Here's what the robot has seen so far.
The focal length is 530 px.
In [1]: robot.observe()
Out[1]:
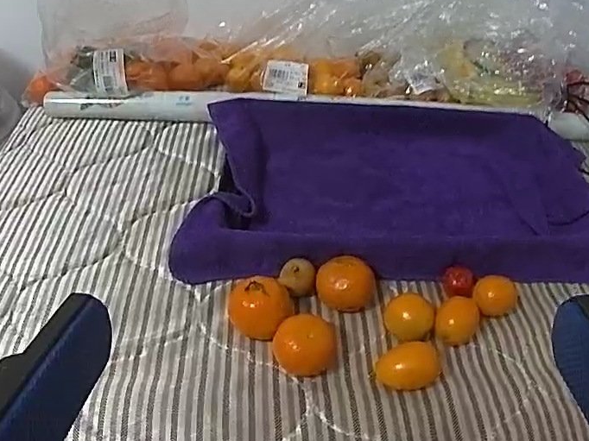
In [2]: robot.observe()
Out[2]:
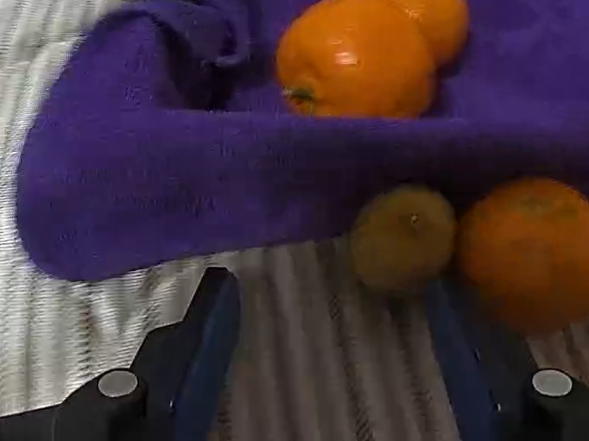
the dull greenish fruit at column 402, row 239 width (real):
26 mm
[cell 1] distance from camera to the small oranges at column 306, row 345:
314 mm
